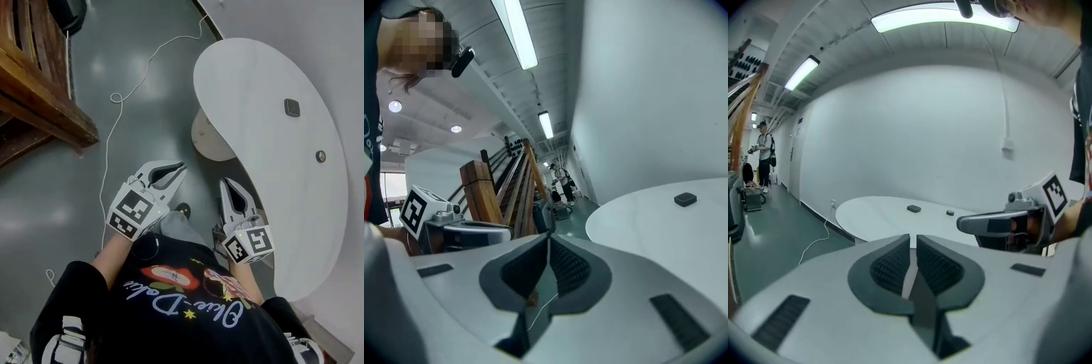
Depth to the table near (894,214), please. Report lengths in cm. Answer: 54.4 cm
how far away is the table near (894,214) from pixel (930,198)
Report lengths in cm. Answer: 43.1 cm
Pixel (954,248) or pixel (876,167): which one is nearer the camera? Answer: pixel (954,248)
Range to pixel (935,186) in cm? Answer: 87.0 cm
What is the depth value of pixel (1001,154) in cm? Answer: 68.7 cm
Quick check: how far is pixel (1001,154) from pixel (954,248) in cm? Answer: 97.8 cm
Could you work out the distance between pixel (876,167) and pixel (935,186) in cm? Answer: 59.7 cm
